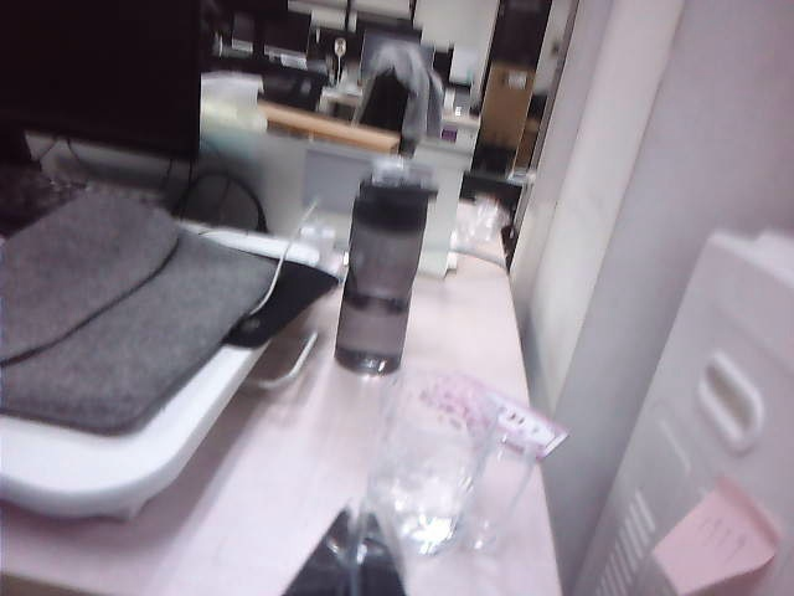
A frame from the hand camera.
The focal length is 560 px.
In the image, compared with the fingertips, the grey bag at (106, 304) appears higher.
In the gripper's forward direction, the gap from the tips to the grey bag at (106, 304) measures 33.0 cm.
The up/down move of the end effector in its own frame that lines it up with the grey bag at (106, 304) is 14.5 cm down.
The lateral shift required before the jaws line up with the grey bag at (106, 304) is 23.7 cm to the left.
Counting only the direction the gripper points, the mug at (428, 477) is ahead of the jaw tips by 18.5 cm.
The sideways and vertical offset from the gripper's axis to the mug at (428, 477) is 2.0 cm to the right and 18.3 cm down.
